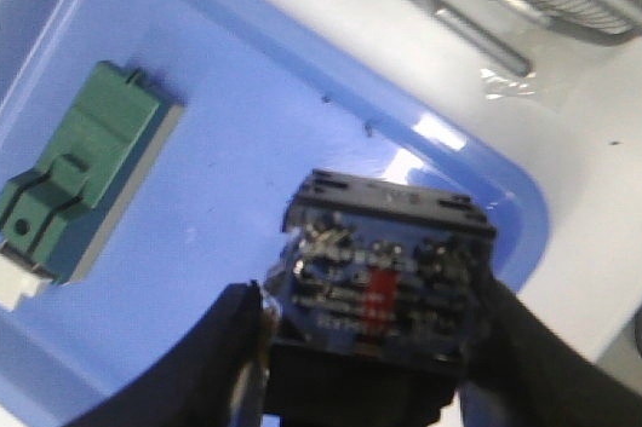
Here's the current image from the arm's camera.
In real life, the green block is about 0.116m long.
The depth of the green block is 0.312m.
